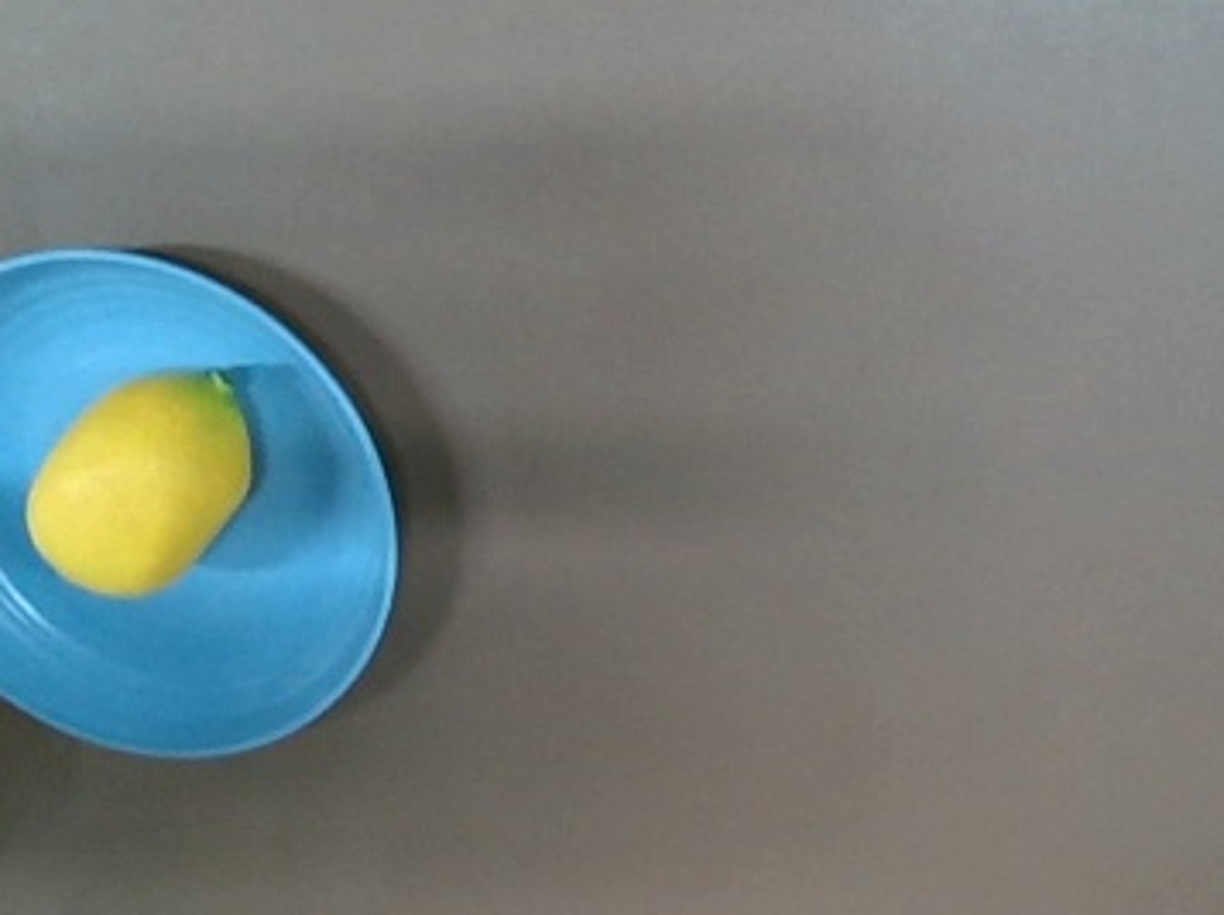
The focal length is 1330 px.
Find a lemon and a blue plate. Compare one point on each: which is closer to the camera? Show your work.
Lemon: at (145, 471), depth ≈ 44.4 cm
Blue plate: at (207, 666), depth ≈ 52.3 cm
Compare the depths: 44.4 < 52.3
Answer: lemon
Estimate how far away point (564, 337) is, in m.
0.479
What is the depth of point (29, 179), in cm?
47.1
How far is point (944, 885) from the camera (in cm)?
55.1
